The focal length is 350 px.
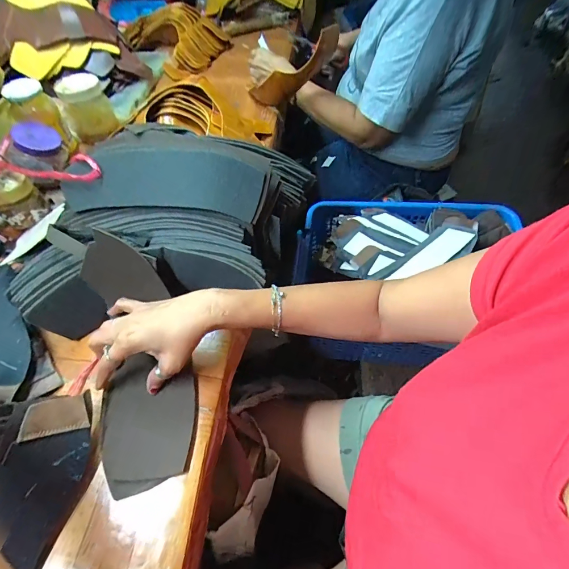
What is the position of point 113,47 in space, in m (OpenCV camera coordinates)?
(-0.384, -0.531, 0.781)

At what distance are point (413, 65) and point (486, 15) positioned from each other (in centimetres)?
14.2

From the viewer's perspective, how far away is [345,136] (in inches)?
29.13

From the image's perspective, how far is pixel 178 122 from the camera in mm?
669

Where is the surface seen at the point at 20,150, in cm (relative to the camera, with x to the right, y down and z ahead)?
(-44.4, -22.6, 58.6)

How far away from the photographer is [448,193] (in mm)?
1329

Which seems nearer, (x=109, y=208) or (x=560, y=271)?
(x=560, y=271)

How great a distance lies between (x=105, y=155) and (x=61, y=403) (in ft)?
1.101

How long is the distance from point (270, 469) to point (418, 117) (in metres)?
0.686

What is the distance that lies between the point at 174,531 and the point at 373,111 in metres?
0.697

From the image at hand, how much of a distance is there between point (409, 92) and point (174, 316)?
0.566 metres

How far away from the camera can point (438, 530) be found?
0.708 feet

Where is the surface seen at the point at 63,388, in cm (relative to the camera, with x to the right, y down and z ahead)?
(-26.7, 12.6, 42.3)

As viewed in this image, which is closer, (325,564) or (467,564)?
(467,564)

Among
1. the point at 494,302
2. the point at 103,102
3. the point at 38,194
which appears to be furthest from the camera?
the point at 103,102

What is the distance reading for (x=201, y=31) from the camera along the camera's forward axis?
93.8 cm

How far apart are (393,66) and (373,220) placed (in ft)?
0.873

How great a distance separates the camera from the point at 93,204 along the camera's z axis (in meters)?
0.498

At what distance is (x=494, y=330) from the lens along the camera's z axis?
0.255m

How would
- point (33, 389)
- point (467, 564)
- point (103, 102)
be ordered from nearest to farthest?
point (467, 564) < point (33, 389) < point (103, 102)

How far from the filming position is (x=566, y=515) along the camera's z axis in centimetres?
16.9

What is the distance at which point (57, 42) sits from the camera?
0.725 meters

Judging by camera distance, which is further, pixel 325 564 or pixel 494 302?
pixel 325 564
